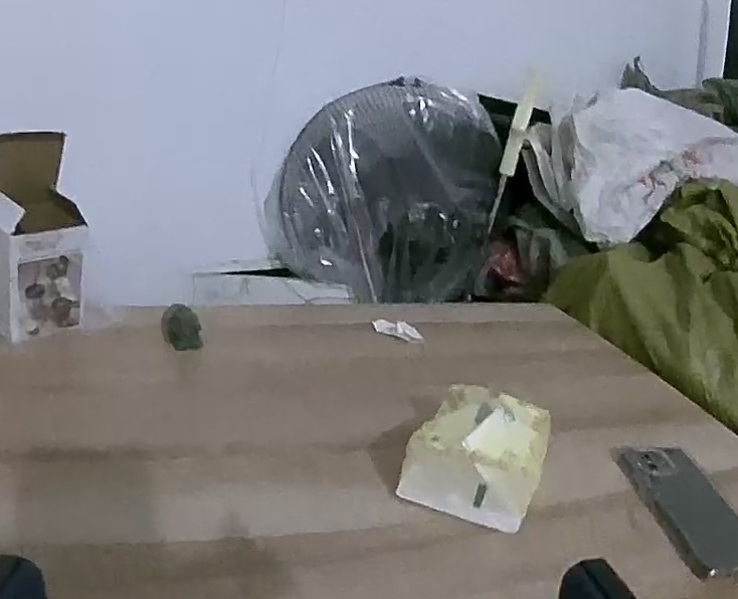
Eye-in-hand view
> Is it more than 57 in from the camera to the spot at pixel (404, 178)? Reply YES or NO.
NO
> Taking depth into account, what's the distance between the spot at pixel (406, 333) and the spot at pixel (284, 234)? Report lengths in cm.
40
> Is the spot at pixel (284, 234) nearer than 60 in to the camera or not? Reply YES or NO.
YES
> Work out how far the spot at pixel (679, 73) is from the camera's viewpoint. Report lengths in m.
1.58
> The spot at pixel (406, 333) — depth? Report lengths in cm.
72
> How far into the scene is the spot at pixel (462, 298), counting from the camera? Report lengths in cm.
105
